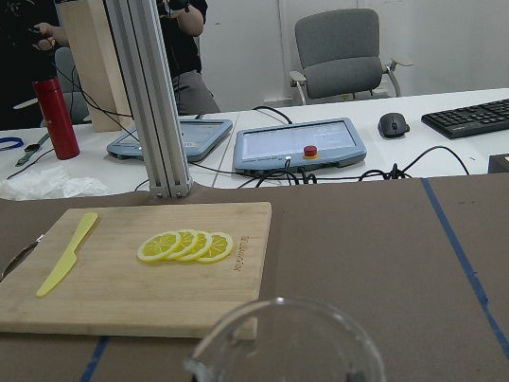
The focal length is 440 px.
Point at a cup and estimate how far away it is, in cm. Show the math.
Position in the image: (276, 341)
Edges: (200, 342), (372, 342)
Apparent span = 372 - 200 = 172 px
Actual span ≈ 16.7 cm
Depth = focal length * actual span / apparent span = 440 * 16.7 / 172 = 42.7 cm
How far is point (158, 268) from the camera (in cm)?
53.6
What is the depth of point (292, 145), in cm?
104.0
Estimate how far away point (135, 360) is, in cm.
43.6
